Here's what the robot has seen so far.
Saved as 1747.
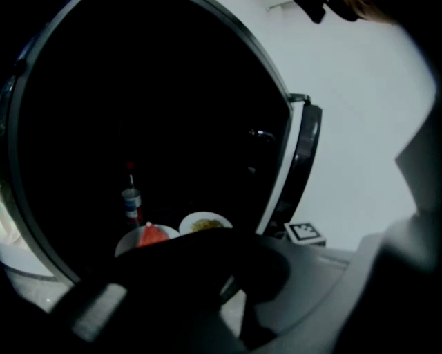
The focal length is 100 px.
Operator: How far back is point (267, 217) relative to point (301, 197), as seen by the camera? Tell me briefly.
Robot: By about 4.8cm.
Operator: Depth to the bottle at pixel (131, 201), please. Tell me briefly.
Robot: Looks like 24.2cm.
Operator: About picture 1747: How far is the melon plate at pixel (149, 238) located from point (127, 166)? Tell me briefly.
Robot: About 20.5cm, straight-line.
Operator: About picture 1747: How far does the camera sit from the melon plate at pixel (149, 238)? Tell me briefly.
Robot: 15.3cm or so.
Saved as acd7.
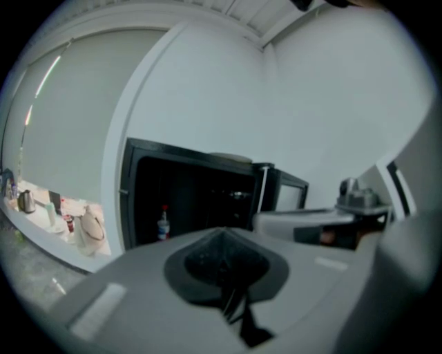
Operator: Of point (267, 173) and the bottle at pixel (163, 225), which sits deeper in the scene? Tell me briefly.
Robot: The bottle at pixel (163, 225), I'd say.
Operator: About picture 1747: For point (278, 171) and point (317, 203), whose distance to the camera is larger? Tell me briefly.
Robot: I'd go with point (317, 203).
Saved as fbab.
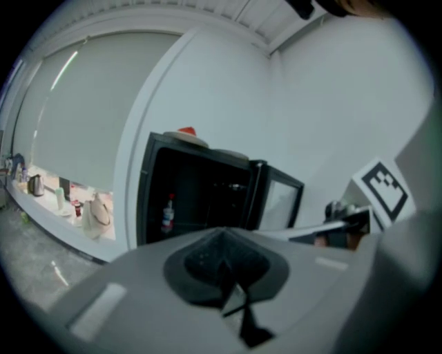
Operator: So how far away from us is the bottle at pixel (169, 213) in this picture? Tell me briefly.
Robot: That's 49.8cm.
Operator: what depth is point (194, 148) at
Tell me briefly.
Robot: Maybe 28.6cm.
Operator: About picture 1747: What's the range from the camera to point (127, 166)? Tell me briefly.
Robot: Roughly 22.7cm.
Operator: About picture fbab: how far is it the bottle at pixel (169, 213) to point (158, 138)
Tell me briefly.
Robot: It comes to 40.4cm.
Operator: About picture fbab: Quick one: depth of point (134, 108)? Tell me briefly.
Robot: The depth is 46.7cm.
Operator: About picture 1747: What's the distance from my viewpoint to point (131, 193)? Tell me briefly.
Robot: Maybe 24.4cm.
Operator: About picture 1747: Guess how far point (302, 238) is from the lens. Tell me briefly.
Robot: Maybe 13.3cm.
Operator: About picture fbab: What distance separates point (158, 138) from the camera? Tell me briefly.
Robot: Roughly 24.4cm from the viewpoint.
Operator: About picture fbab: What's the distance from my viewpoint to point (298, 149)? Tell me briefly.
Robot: Close to 59.1cm.
